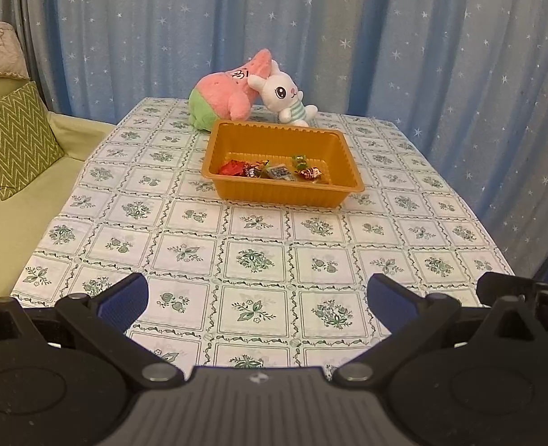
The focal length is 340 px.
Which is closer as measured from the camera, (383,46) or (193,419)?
(193,419)

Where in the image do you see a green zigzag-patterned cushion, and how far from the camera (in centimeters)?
[13, 139], 96.0 centimeters

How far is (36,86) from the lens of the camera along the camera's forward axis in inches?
42.56

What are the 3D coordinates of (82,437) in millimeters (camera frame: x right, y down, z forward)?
(-30, 36, 40)

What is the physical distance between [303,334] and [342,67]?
804 millimetres

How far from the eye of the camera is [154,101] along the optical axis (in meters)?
0.917

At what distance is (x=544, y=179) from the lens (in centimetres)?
102.8

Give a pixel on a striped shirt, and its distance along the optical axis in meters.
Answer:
[297,112], 0.800 meters

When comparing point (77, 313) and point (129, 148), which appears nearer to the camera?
point (77, 313)

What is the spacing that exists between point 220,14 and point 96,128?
0.644m

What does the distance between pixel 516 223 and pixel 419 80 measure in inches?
31.25

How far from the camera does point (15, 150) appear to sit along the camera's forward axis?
3.206 feet

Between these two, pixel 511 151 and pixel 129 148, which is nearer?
pixel 129 148

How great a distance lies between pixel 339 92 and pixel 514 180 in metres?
0.825

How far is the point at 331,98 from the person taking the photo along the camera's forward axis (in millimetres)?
977

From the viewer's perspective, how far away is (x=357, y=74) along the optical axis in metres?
0.993

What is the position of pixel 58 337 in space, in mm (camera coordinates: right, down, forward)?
(-63, 36, 80)

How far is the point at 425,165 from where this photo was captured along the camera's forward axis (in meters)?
0.780

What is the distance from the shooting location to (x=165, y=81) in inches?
43.47
